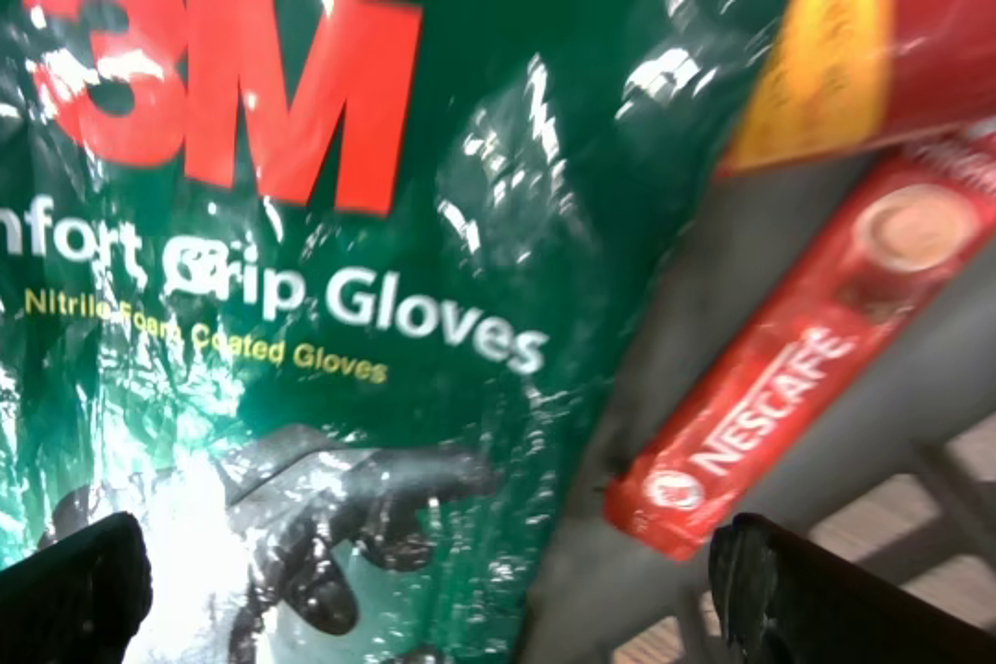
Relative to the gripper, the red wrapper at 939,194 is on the right.
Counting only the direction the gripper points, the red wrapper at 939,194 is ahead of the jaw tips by 2.0 in.
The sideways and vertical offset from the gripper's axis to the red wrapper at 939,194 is 4.1 in to the right and 1.8 in up.
